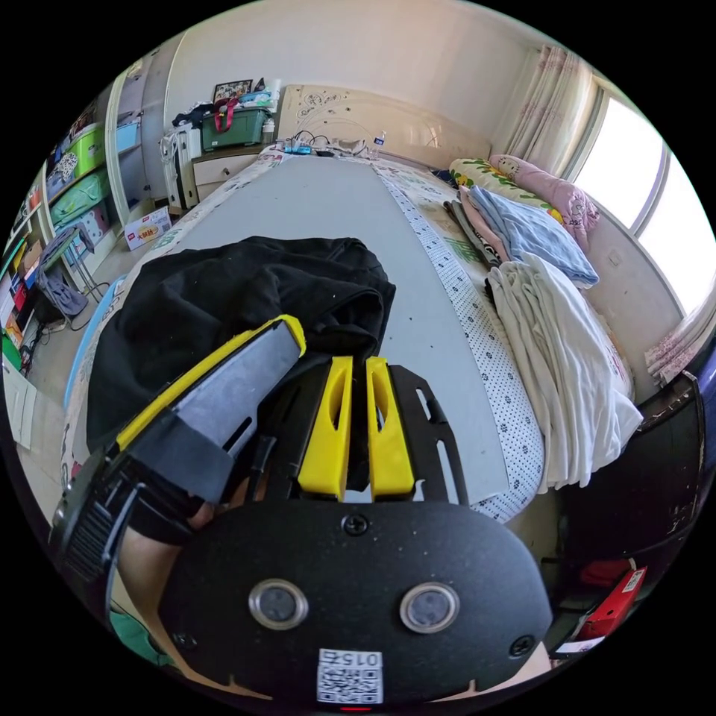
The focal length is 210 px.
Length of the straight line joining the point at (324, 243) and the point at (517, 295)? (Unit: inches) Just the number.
18.1
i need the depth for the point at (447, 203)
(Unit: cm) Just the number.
77.7
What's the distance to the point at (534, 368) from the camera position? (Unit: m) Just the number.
0.355
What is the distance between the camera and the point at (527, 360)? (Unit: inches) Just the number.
14.4
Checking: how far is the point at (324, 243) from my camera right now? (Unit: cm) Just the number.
31.5
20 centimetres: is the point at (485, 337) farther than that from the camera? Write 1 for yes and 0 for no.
1
